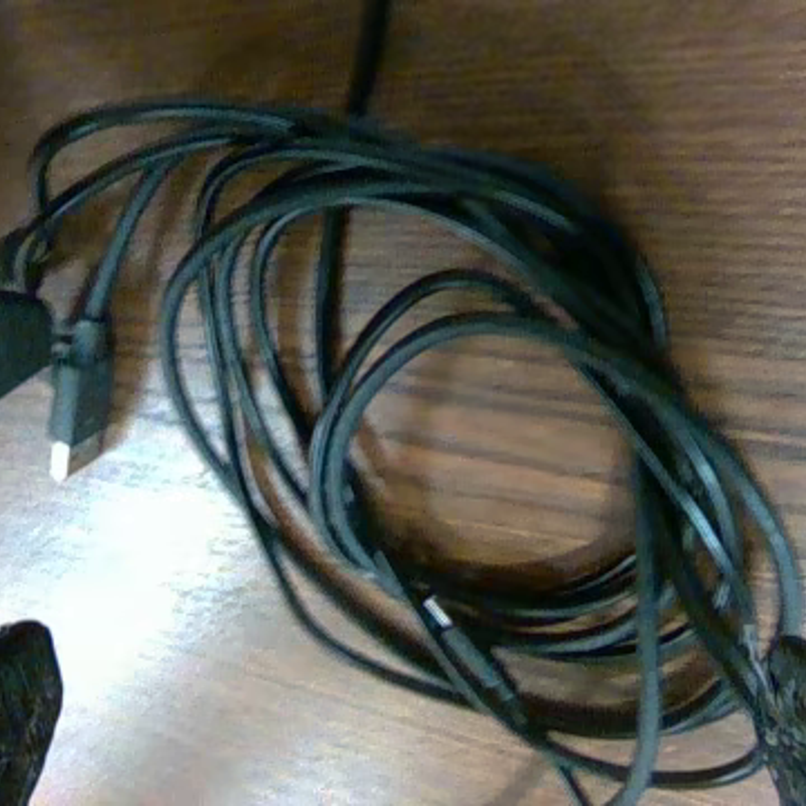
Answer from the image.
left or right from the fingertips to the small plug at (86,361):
Left
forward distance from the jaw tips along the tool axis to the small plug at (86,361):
9.3 cm
